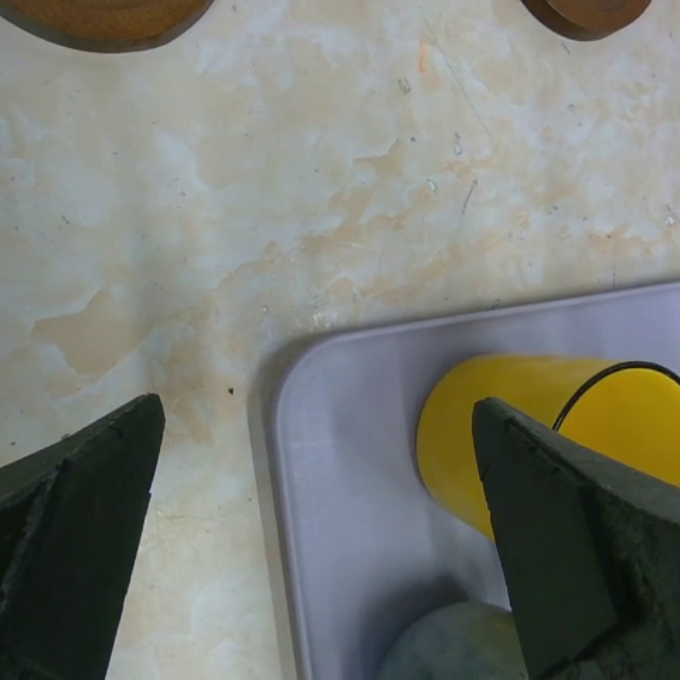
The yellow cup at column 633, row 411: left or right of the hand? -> right
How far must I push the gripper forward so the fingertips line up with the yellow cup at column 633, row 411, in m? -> 0.045
